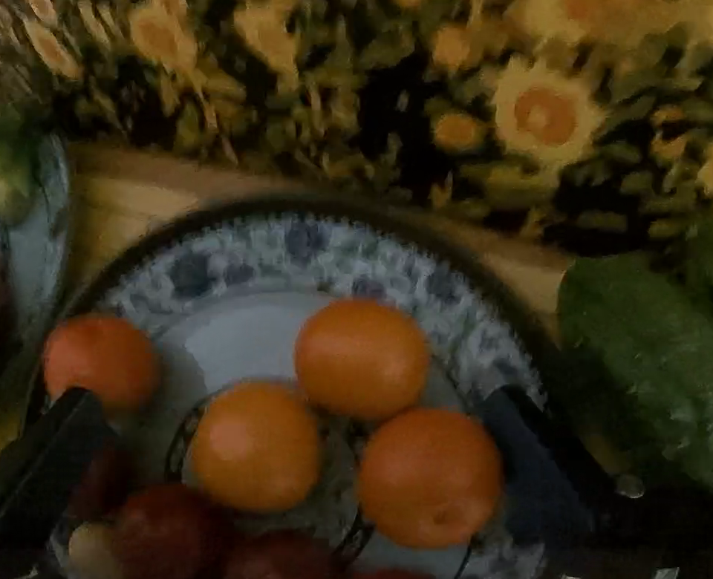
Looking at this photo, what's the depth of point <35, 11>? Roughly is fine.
That's 11 cm.
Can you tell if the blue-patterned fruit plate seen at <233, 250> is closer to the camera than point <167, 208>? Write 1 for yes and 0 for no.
1
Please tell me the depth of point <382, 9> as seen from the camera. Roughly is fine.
Estimated at 9 cm.
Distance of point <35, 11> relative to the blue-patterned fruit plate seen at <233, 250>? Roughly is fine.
That's roughly 12 cm.
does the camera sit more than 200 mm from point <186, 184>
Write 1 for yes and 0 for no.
0
